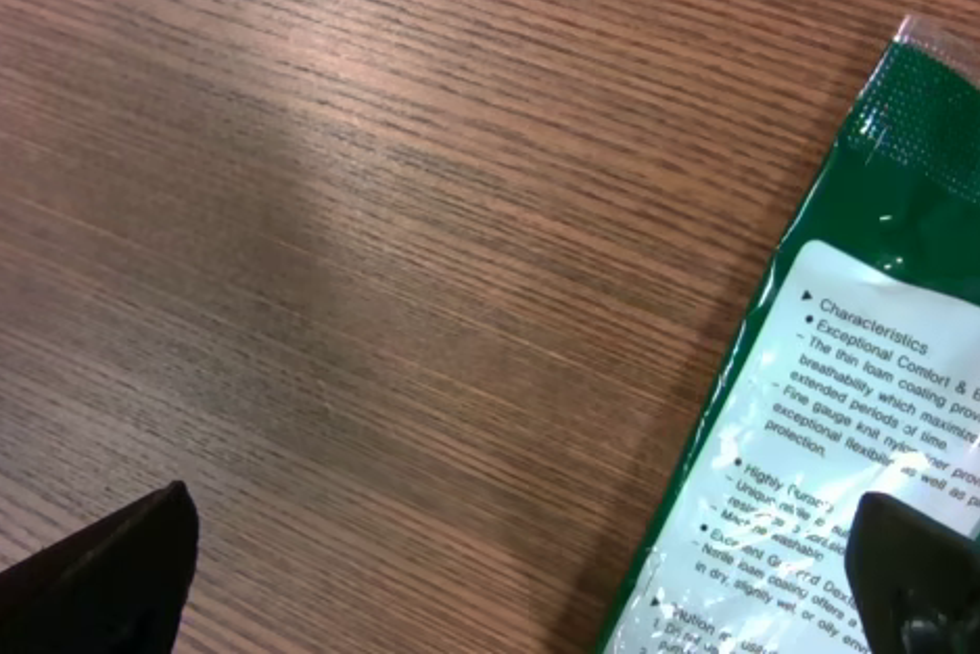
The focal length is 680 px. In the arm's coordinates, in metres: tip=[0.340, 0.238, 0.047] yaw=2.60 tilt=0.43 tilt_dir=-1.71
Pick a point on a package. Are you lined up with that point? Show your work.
Package: pixel (958, 370)
Going straight down, the gripper lands at: (567, 423)
Error right in the image ≈ 0.074 m
Error up in the image ≈ 0.017 m
Image right, in the arm's axes = (cos(yaw), sin(yaw)) = (cos(2.60), sin(2.60)) = (-0.857, 0.516)
Image up, in the arm's axes = (-sin(yaw), cos(yaw)) = (-0.516, -0.857)
Move = error right × image right + error up × image up = 0.074 × (-0.857, 0.516) + 0.017 × (-0.516, -0.857) = (-0.072, 0.024) m
New position = tip + move = (0.340, 0.238) + (-0.072, 0.024) = (0.268, 0.262) m
Length of the move = √((-0.072)² + 0.024²) = 0.076 m
Lined up (within 0.02 m)? 0.076 ≥ 0.02, so no
